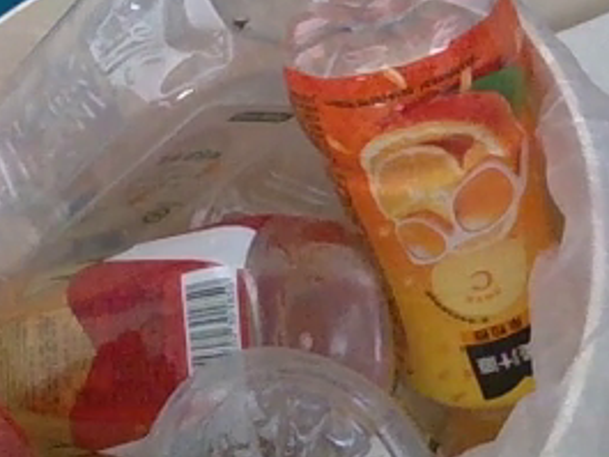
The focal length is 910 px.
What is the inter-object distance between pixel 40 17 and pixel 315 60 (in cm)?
14.6

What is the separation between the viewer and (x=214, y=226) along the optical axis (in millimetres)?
254

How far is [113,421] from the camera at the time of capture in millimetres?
256

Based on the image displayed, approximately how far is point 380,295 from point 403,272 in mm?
14

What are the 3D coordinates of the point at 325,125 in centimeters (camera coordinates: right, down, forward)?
(0.5, -2.7, 23.9)

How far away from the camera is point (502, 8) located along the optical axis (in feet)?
0.76

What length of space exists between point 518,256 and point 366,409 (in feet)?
0.28

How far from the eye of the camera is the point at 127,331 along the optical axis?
0.831 feet

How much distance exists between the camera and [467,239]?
0.822ft

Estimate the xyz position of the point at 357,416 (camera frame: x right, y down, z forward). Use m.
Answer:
(0.011, 0.039, 0.194)

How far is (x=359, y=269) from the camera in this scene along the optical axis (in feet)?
0.87

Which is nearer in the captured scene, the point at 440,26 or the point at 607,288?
the point at 607,288

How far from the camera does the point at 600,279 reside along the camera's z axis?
0.665ft

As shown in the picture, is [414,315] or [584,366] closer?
[584,366]

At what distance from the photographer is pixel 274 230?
24.8 centimetres

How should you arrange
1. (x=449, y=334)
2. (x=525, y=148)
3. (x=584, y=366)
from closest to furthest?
(x=584, y=366) → (x=525, y=148) → (x=449, y=334)

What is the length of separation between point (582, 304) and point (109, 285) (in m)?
0.13

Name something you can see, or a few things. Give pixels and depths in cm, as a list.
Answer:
- barcode (212, 313): 23.7 cm
